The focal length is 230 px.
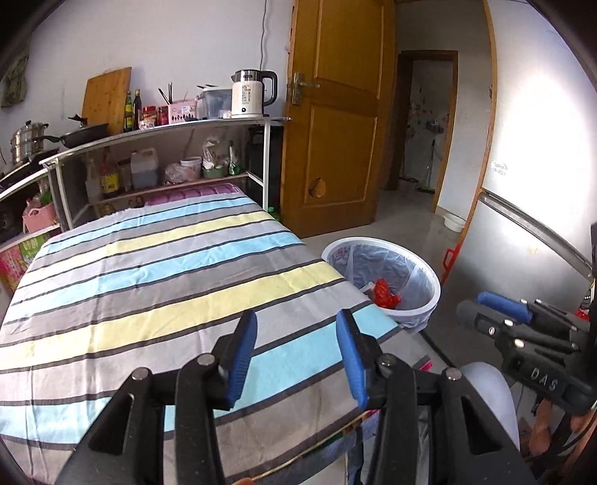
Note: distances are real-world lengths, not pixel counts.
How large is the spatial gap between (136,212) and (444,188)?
2690 mm

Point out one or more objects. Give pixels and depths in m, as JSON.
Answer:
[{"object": "striped tablecloth", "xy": [168, 284], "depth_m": 0.270}]

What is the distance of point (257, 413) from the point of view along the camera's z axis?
14.9 centimetres

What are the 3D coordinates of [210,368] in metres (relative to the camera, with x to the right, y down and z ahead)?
(-0.030, 0.039, 0.069)

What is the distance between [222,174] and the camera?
1.201 metres

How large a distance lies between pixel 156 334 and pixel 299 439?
0.176 m

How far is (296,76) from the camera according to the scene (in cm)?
88.7

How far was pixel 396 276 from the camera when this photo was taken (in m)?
0.514

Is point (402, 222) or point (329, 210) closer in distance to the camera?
point (329, 210)

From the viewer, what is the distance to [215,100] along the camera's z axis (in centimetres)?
91.9

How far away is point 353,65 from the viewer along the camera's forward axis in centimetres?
96.7

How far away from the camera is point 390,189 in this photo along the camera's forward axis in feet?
9.170

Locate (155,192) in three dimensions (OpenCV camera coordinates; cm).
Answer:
(-79.7, -36.1, 110.1)

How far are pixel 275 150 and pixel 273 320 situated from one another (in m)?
1.181

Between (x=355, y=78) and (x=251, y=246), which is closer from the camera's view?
(x=251, y=246)

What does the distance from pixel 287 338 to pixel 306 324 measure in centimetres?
2.9

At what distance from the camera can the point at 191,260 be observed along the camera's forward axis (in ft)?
1.043

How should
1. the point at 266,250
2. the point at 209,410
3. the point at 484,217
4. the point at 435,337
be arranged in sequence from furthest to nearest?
the point at 435,337 → the point at 484,217 → the point at 266,250 → the point at 209,410
